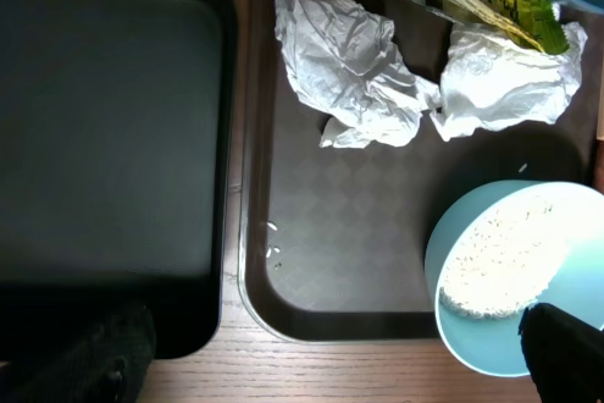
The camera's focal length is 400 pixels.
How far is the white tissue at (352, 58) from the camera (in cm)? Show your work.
Physical span ≈ 5.3 cm
Edges: (293, 89), (391, 39)
Span in pixels = √((391 − 293)² + (89 − 39)²) = 110 px
Depth = focal length × physical span ÷ span in pixels = 400 × 5.3 ÷ 110 = 19.3 cm
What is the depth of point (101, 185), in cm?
20.7
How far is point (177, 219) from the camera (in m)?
0.219
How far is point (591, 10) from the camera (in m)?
0.177
